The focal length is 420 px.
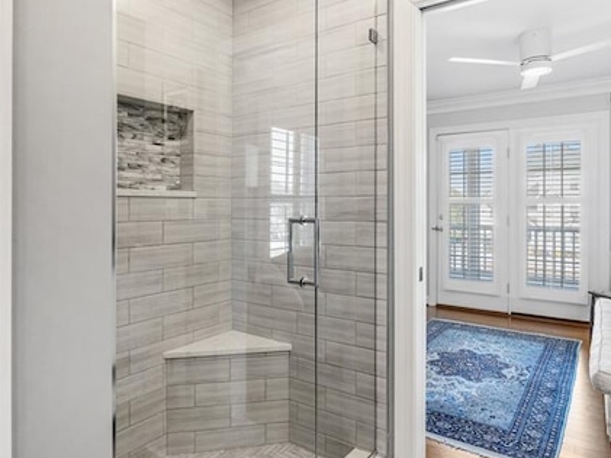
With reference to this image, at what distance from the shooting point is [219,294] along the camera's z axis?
224 centimetres

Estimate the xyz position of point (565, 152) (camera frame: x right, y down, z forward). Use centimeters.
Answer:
(289, -85, 439)

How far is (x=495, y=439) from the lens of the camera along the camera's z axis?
226 cm

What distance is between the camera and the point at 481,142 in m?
4.90

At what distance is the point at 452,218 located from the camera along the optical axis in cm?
521

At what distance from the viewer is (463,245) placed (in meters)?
5.15

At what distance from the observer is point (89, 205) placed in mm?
825

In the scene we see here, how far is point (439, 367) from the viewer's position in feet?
10.7

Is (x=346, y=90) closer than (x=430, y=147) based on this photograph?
Yes

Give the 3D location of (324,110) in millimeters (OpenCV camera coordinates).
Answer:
(97, -574, 1991)

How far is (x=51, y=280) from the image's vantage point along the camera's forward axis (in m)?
0.78

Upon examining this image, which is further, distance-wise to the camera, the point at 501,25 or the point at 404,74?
the point at 501,25

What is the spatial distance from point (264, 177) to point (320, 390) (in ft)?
3.54

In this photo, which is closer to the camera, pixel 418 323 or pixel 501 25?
pixel 418 323

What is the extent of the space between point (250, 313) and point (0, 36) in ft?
5.67

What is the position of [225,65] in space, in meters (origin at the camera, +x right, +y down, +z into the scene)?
(-0.41, -0.86, 2.18)

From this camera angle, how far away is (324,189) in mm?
2018

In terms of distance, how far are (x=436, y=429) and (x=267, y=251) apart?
4.61 ft

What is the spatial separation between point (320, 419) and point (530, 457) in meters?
1.09

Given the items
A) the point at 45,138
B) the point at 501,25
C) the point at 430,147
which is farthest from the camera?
the point at 430,147

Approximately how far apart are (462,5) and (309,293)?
57.7 inches

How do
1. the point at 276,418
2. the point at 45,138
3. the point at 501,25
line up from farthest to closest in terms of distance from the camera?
the point at 501,25
the point at 276,418
the point at 45,138

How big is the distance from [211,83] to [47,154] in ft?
5.06
